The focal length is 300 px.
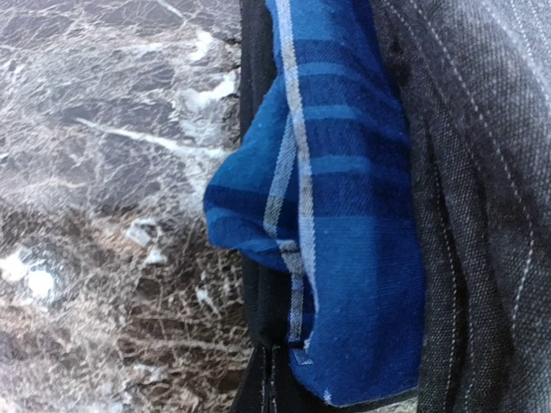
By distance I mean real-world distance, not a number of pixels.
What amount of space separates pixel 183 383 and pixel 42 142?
105 mm

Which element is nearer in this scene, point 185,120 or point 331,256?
point 331,256

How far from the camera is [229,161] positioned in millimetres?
68

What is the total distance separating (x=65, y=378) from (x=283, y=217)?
3.86 inches

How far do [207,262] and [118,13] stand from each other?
0.124m

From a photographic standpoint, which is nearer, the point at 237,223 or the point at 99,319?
the point at 237,223

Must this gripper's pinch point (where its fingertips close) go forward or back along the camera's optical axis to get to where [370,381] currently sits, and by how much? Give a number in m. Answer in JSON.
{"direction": "back", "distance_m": 0.041}

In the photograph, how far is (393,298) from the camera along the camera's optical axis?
0.052 m

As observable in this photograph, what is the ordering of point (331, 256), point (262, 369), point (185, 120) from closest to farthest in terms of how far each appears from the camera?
point (331, 256) → point (262, 369) → point (185, 120)

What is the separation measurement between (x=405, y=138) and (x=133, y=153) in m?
0.089

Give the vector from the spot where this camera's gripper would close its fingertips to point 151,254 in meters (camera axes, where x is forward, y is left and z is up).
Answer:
(0.001, 0.040, 0.036)

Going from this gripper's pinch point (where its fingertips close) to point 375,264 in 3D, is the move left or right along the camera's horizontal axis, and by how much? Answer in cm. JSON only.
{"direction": "right", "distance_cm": 2.0}

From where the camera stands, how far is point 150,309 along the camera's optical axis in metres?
0.091

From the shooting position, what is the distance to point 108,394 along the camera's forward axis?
0.263 ft

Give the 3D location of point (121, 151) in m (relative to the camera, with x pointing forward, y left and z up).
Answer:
(0.098, 0.054, 0.021)

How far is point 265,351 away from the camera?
0.084m

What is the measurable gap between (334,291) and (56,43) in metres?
0.151

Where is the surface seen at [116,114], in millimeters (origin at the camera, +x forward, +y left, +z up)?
(100, 59, 36)

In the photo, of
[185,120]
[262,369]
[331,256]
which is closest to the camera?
[331,256]

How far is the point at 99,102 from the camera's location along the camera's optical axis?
99mm

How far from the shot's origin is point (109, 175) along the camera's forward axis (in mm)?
96

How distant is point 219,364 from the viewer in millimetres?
93

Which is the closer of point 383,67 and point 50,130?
point 383,67

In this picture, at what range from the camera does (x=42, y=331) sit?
78mm

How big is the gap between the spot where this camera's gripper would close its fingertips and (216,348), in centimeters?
1.8

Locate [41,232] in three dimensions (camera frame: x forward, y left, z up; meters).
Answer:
(0.085, 0.082, -0.009)
